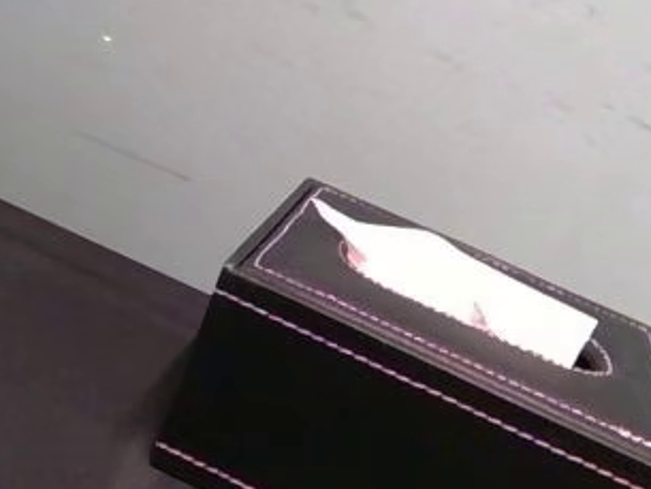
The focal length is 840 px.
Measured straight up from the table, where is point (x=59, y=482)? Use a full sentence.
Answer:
Relative to the table, the height of point (x=59, y=482) is 0.0 centimetres.
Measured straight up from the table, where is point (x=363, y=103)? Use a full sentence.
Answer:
Relative to the table, the height of point (x=363, y=103) is 7.7 centimetres.
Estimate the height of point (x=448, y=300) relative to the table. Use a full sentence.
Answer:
Point (x=448, y=300) is 9.8 centimetres above the table.
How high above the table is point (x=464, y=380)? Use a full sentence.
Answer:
Point (x=464, y=380) is 9.6 centimetres above the table.
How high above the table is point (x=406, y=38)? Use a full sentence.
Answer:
Relative to the table, the height of point (x=406, y=38) is 13.5 centimetres.
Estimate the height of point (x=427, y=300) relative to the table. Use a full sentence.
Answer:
Relative to the table, the height of point (x=427, y=300) is 9.7 centimetres.
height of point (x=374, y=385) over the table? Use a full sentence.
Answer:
Measured up from the table, point (x=374, y=385) is at 7.9 centimetres.
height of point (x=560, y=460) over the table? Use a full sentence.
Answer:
Point (x=560, y=460) is 8.4 centimetres above the table.
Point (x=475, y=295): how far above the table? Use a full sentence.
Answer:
Measured up from the table, point (x=475, y=295) is at 10.3 centimetres.
